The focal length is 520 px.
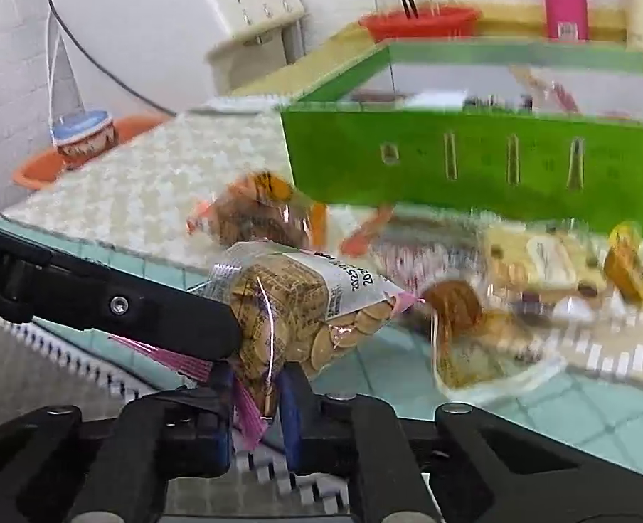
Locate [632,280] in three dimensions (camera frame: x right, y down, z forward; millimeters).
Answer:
(144, 10, 215)

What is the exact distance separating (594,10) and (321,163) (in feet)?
1.958

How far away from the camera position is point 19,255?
10.3 cm

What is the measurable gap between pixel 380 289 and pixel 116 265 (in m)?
0.227

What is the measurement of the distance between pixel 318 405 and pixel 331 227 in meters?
0.232

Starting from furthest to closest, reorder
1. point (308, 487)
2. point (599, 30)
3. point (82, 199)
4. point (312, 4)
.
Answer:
point (312, 4) → point (599, 30) → point (82, 199) → point (308, 487)

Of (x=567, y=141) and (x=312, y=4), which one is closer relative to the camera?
(x=567, y=141)

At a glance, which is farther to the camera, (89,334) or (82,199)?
(82,199)

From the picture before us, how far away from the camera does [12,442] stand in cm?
7.1

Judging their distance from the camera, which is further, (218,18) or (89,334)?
(218,18)

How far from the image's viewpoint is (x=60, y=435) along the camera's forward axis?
75 millimetres

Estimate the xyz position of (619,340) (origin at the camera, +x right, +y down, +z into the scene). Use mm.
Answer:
(133, 35, 208)

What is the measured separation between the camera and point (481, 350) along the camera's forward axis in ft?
0.706

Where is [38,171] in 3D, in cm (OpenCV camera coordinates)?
(-48.1, -15.2, 80.7)

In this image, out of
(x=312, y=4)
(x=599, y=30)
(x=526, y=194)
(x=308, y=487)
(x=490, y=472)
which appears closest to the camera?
(x=490, y=472)

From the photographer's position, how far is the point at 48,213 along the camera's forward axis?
42.9cm

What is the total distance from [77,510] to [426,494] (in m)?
0.045

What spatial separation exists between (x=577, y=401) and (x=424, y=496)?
5.98 inches

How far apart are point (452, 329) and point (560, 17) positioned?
0.616 m

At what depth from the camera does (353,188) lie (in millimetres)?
337

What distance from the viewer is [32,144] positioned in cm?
101.5

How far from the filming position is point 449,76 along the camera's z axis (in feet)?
1.525

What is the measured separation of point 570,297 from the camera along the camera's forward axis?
8.43 inches
